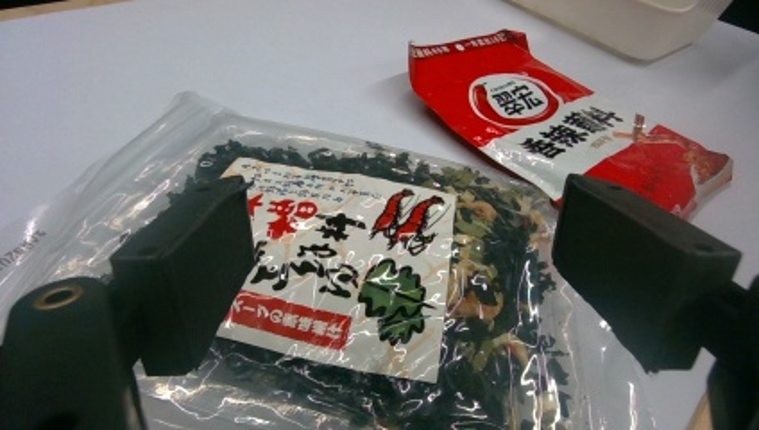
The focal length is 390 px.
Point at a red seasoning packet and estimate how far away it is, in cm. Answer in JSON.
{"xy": [552, 131], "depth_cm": 27.3}
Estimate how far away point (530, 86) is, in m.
0.319
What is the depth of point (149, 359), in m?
0.071
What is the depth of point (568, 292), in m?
0.180
